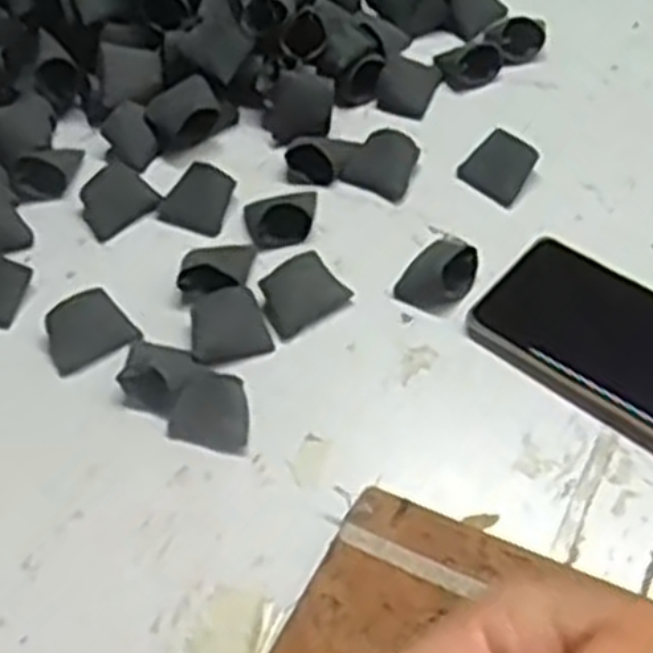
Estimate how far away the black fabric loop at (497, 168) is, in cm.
63.5
